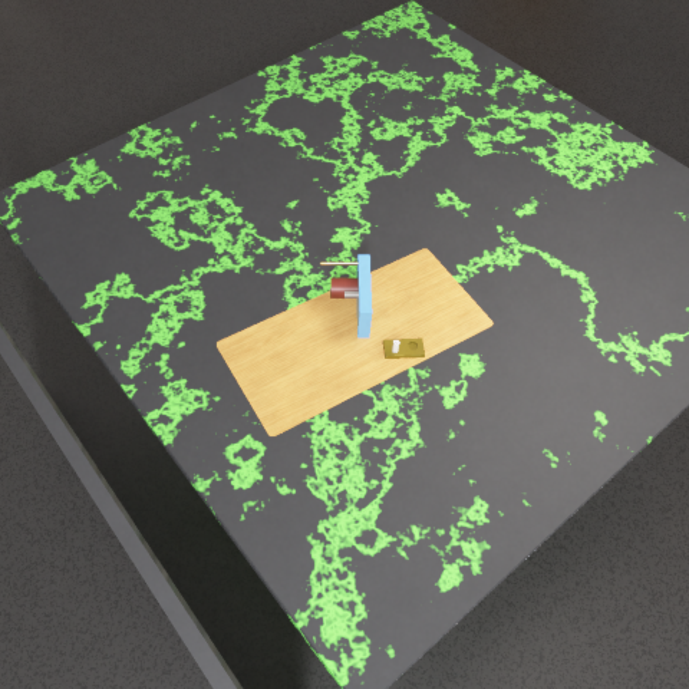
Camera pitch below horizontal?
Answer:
56°.
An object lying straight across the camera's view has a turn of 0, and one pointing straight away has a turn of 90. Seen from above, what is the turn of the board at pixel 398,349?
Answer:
4°.
